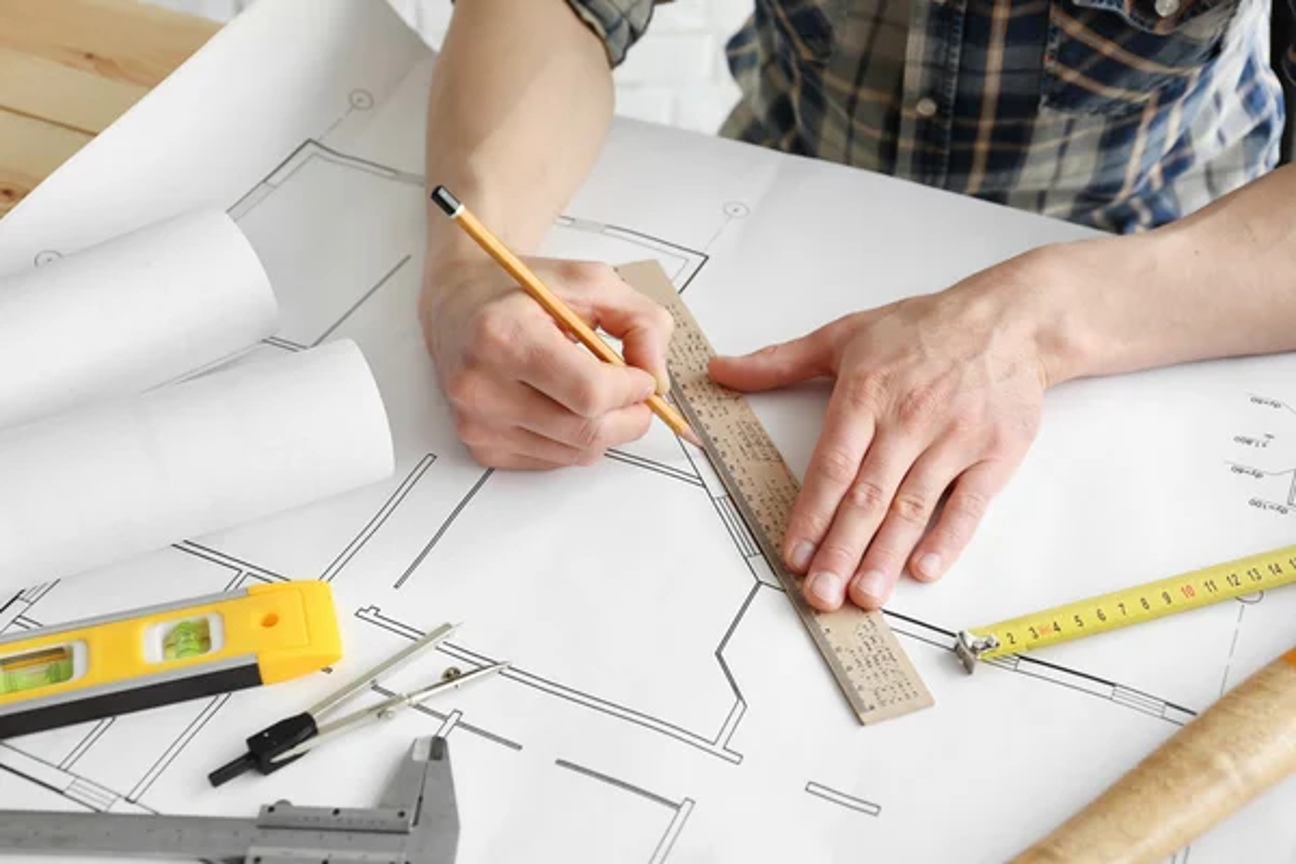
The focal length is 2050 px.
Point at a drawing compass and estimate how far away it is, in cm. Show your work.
Position in the image: (322, 731)
Edge pixels: (208, 778), (506, 664)
Span in the image = √((506 − 208)² + (778 − 664)²) = 319 px
Physical span ≈ 12.4 cm
Depth = focal length × physical span / span in the image = 2050 × 12.4 / 319 = 79.7 cm
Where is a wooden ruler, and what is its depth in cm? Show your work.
Position in the image: (772, 508)
Edge pixels: (633, 266), (897, 716)
Span in the image = √((897 − 633)² + (716 − 266)²) = 522 px
Physical span ≈ 22.8 cm
Depth = focal length × physical span / span in the image = 2050 × 22.8 / 522 = 89.5 cm
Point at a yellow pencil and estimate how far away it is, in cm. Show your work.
Position in the image: (551, 301)
Edge pixels: (435, 189), (698, 443)
Span in the image = √((698 − 435)² + (443 − 189)²) = 366 px
Physical span ≈ 15.6 cm
Depth = focal length × physical span / span in the image = 2050 × 15.6 / 366 = 87.4 cm
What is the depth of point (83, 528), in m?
0.837
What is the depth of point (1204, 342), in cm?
93.9
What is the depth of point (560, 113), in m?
1.028
